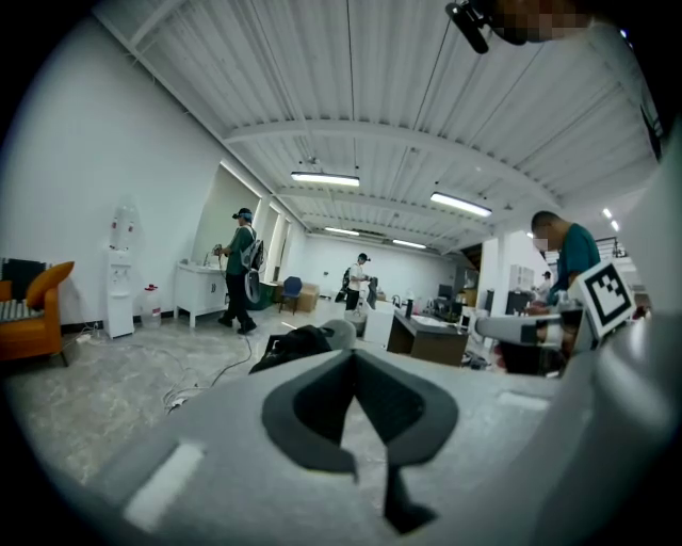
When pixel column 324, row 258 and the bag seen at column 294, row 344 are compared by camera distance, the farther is pixel column 324, row 258.
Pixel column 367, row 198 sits 3.33 m from the camera.
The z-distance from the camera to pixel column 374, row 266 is 4.75 m.
